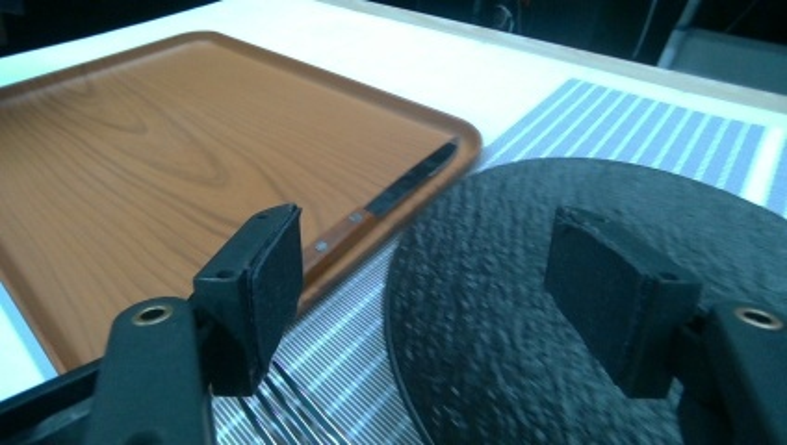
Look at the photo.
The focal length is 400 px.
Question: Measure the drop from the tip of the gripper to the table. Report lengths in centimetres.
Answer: 7.7 cm

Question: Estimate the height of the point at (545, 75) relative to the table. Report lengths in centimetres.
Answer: 0.0 cm

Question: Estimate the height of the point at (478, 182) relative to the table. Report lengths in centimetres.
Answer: 2.1 cm

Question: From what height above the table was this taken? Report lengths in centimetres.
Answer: 16.0 cm

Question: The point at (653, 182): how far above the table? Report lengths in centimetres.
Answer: 2.0 cm

